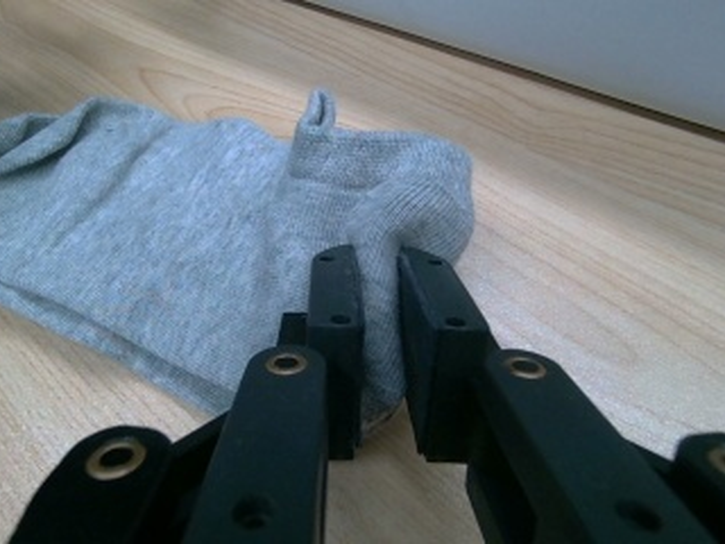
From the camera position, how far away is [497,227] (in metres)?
0.139

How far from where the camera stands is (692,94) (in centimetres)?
14.2

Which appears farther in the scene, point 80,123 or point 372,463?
point 80,123

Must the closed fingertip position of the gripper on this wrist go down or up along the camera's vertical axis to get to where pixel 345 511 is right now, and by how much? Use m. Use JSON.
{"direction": "down", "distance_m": 0.044}

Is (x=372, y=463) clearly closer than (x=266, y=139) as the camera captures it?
Yes

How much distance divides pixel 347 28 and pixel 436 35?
40 mm

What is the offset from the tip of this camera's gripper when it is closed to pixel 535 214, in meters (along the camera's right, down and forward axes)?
(0.046, -0.023, 0.028)

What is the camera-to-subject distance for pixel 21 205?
0.147m

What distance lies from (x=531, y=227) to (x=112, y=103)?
14.4 cm

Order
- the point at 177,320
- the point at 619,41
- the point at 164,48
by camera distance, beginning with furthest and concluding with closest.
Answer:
the point at 164,48 > the point at 619,41 > the point at 177,320

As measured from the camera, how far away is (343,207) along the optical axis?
0.105 m

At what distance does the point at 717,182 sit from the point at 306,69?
0.454 ft

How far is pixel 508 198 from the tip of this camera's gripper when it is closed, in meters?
0.057

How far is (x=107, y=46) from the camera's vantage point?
0.209 metres

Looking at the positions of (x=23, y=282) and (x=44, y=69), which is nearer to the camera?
(x=23, y=282)

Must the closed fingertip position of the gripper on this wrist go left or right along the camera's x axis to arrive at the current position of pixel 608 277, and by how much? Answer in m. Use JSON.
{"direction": "right", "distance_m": 0.059}

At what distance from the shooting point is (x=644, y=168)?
0.146 m

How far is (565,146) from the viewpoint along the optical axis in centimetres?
15.3

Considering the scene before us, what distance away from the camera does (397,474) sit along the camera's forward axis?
0.346 feet

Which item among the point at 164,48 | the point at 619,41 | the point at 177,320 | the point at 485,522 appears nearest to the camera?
the point at 485,522

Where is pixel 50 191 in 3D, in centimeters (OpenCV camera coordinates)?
(-9.8, -2.5, 14.9)

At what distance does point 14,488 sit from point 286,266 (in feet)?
0.271

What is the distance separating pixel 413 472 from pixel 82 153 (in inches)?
5.61

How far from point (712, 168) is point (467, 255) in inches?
2.98

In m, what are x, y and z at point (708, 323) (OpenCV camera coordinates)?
(0.081, 0.012, 0.119)

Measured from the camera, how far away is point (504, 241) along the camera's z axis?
0.136m

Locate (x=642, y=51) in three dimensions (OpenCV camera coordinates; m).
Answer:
(0.078, -0.062, 0.141)
